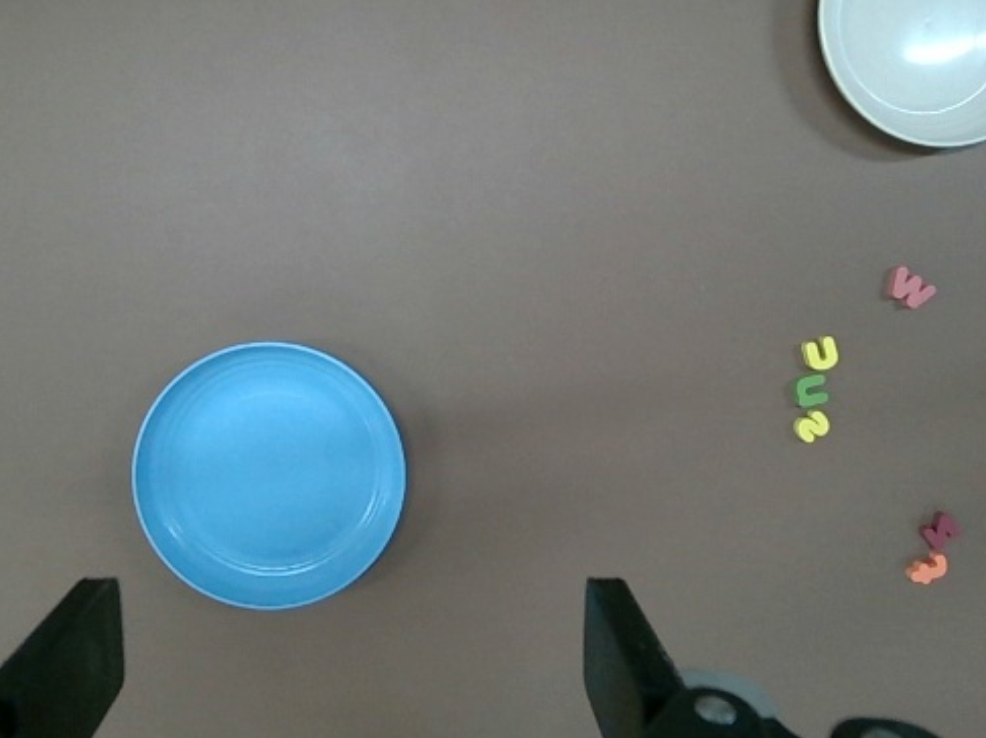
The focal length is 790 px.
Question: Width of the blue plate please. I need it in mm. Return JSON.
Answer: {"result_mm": 199}

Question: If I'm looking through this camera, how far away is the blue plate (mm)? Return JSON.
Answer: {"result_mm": 591}

